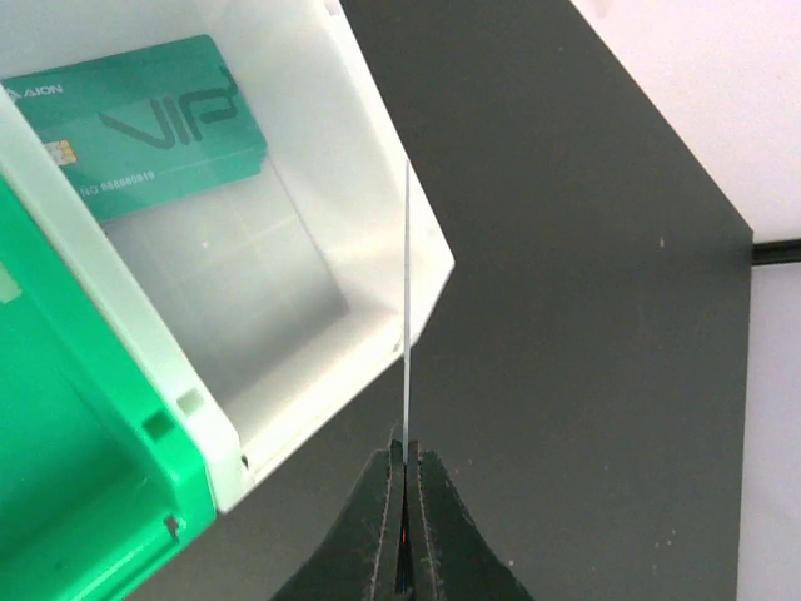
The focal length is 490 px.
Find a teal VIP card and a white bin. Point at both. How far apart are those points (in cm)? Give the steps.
Teal VIP card: at (145, 128), depth ≈ 19.7 cm
White bin: at (252, 293), depth ≈ 22.9 cm
Offset in the image plane ≈ 7.4 cm
Depth offset = 22.9 − 19.7 = 3.2 cm
Distance = √(offset in the image plane² + depth offset²) = √(7.4² + 3.2²) = 8.1 cm
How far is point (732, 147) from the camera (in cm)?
56.9
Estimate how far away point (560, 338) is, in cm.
39.1
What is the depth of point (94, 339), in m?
0.121
